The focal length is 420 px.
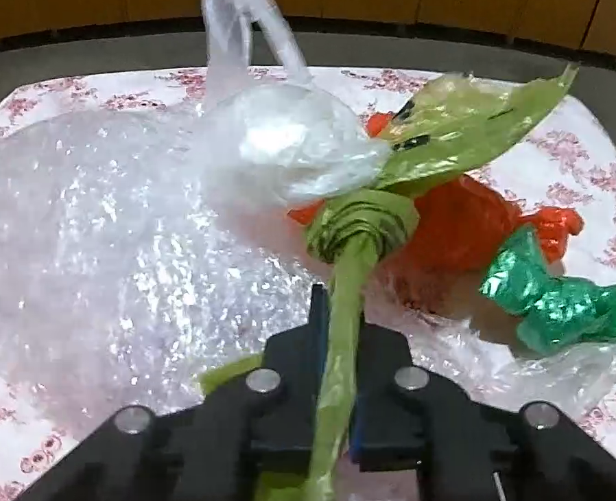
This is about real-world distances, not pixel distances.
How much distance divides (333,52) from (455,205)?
132.9cm

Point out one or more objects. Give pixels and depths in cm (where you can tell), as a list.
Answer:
- dark green bag (578, 303): 15.5 cm
- yellow-green plastic bag (468, 132): 13.5 cm
- clear handled bag (283, 145)

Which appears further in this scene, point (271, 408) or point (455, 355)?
point (455, 355)

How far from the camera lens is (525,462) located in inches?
2.44

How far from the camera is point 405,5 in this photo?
1334mm

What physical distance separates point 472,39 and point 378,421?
5.821 feet

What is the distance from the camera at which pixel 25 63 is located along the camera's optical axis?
128.0cm

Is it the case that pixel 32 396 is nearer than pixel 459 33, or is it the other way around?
pixel 32 396

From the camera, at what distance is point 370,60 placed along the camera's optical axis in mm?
1308

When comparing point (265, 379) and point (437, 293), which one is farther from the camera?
point (437, 293)

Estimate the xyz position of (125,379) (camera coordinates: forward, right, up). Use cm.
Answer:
(15.9, -7.6, -5.6)

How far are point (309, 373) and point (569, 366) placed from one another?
124 mm

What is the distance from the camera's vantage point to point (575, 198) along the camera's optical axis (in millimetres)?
244

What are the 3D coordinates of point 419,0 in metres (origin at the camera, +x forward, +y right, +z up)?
(1.310, 0.404, 0.909)

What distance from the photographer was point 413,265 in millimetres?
203

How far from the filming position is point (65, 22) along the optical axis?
1.30 meters

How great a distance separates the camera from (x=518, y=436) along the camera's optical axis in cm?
6.8

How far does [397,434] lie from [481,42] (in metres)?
1.79
